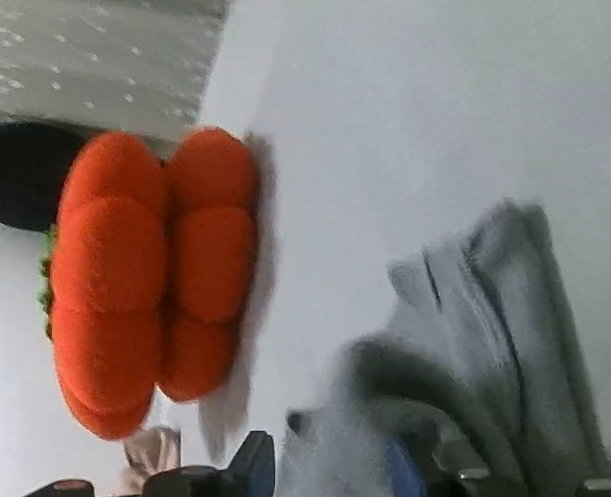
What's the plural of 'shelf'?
Shelves

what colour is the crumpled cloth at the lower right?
The cloth is grey.

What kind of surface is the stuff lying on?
A plain, pale, whitish surface

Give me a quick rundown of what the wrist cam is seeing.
Two puffy orange segmented soft items sit on the left, next to a dark rounded object. A crumpled grey cloth item lies at the lower right, with dark gripper parts along the bottom edge. A patterned pale fabric shows in the top left corner.

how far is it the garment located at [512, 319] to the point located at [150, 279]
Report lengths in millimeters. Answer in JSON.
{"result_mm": 477}

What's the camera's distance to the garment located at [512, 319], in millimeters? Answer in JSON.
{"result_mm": 185}

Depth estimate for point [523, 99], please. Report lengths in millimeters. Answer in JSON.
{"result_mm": 229}

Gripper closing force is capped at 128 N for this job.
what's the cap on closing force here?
128 N

